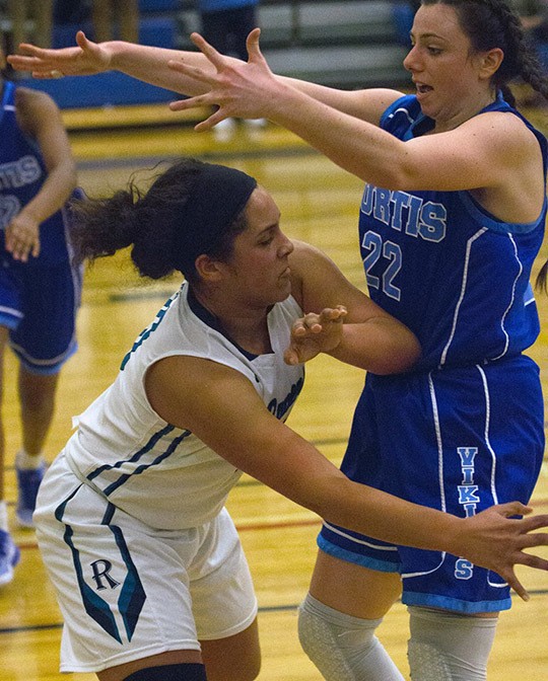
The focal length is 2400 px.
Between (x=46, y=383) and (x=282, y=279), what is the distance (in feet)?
13.4

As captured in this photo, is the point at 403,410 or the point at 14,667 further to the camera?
the point at 14,667

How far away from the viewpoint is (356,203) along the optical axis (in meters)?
16.8

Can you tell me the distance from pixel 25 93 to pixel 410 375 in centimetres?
350

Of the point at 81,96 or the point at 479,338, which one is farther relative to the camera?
the point at 81,96

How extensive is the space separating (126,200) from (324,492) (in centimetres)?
75

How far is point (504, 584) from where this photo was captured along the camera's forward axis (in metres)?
4.61

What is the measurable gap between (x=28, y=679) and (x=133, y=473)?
194cm

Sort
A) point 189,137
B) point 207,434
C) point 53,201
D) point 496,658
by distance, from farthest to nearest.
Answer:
point 189,137
point 53,201
point 496,658
point 207,434

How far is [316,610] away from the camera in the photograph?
5.29 m

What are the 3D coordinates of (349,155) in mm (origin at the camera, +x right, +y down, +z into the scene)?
(133, -325, 4223)

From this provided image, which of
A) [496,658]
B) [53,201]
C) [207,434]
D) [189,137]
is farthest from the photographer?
[189,137]

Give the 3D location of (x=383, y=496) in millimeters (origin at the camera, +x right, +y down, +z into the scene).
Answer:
(196, 280, 4320)

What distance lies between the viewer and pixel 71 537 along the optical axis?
4.92m

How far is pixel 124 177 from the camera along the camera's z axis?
17.8m

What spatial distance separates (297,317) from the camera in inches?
193

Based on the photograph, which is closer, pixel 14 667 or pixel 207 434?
pixel 207 434

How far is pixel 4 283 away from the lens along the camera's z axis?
795 centimetres

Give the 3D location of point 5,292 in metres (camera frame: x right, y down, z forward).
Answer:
(-0.88, -0.16, 7.89)

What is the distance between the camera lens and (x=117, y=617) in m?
4.76

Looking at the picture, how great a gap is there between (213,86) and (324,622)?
1574mm

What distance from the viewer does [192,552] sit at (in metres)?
5.09

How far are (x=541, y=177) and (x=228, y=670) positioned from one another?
1520 millimetres
